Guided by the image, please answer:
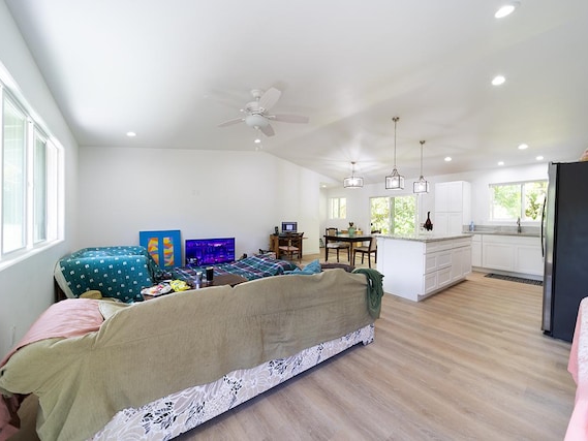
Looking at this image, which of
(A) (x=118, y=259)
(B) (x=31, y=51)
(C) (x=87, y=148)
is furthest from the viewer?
(C) (x=87, y=148)

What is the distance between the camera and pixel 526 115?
364 cm

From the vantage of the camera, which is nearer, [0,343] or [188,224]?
[0,343]

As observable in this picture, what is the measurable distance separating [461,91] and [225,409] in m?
4.21

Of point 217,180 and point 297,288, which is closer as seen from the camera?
point 297,288

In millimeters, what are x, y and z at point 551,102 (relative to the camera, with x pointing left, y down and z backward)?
(-3420, -1567, -3313)

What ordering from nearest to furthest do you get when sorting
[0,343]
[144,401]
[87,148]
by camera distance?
[144,401] → [0,343] → [87,148]

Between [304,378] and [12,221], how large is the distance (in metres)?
2.79

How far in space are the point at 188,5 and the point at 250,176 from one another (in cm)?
453

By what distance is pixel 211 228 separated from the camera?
5790 millimetres

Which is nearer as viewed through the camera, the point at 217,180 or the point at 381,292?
the point at 381,292

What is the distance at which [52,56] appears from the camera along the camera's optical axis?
86.8 inches

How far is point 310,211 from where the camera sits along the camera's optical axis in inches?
309

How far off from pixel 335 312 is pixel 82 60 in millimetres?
3231

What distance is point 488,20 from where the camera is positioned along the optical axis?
2101mm

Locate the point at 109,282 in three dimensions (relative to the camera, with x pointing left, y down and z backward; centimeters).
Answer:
(213, 71, -288)

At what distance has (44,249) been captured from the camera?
261 centimetres

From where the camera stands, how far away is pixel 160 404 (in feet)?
4.50

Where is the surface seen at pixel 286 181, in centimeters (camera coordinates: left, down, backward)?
(20, -112, -709)

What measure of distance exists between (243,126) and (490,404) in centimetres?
455

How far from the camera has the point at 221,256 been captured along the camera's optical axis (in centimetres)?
566

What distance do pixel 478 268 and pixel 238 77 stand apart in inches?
252

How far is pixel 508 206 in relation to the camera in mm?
5769
